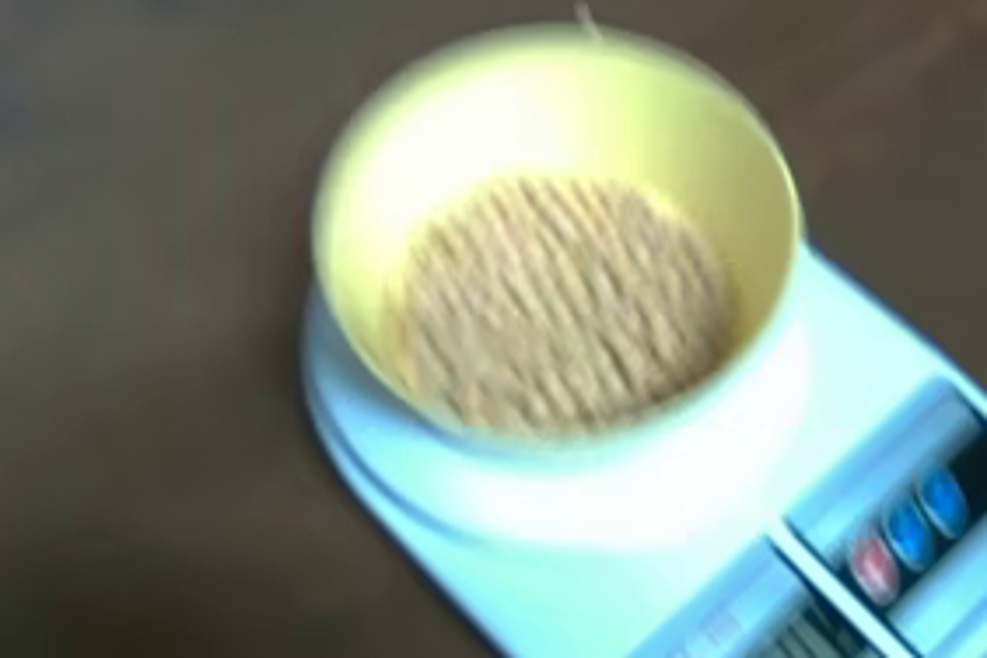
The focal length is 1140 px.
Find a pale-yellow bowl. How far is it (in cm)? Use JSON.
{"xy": [544, 96], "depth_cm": 31.3}
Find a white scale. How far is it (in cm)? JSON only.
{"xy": [754, 582], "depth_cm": 30.5}
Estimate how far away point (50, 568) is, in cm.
33.7
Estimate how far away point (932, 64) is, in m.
0.403
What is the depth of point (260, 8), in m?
0.427
